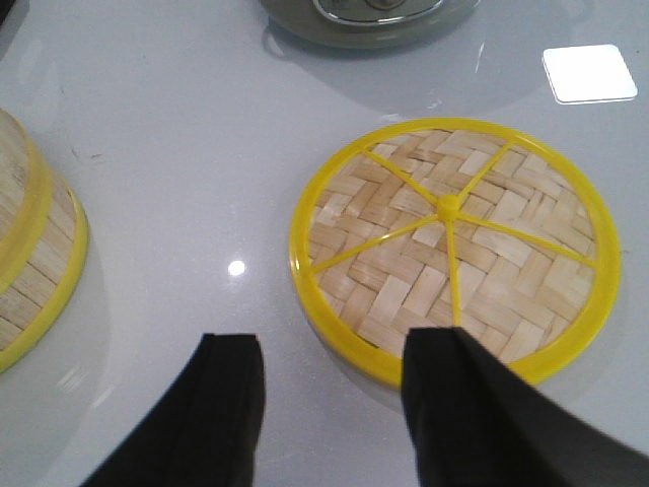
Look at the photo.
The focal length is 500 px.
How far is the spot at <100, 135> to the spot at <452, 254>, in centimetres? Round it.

I get 34 centimetres.

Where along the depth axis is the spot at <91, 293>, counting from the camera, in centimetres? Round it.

Its depth is about 37 centimetres.

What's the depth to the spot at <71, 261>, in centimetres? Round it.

I'd say 37 centimetres.

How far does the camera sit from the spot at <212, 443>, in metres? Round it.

Estimated at 0.07 metres.

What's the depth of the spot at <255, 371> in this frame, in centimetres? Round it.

It's roughly 9 centimetres from the lens.

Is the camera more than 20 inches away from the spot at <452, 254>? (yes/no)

No

